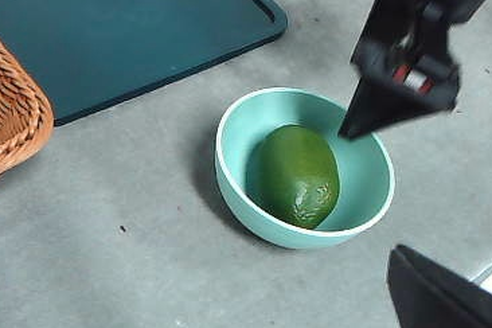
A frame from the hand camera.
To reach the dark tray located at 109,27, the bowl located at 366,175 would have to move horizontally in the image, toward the left.
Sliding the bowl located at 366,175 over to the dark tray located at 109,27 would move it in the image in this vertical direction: up.
